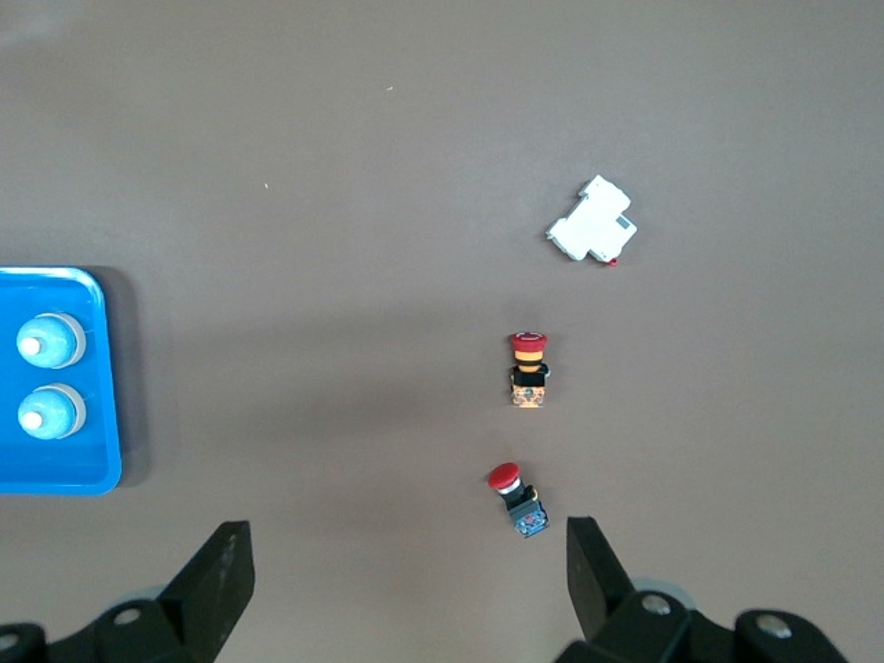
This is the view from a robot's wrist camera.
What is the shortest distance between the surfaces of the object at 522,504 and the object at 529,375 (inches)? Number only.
2.7

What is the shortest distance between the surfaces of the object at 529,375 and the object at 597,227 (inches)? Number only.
3.3

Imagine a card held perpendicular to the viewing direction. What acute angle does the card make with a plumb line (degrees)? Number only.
80

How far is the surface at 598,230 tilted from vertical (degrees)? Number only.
88

